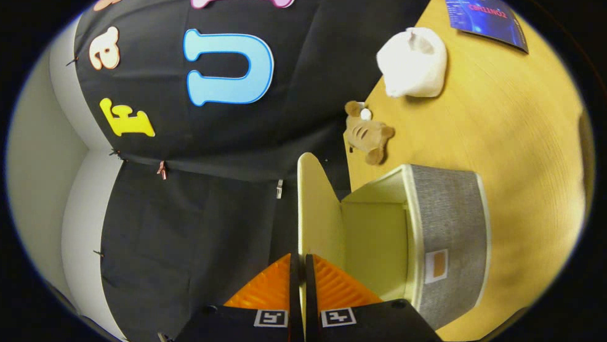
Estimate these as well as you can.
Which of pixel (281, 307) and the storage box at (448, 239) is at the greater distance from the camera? The storage box at (448, 239).
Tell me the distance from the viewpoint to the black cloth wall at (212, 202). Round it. 98 cm.
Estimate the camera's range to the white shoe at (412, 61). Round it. 26 cm.
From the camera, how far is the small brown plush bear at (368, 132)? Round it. 52 cm.
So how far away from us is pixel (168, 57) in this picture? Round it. 46 cm.
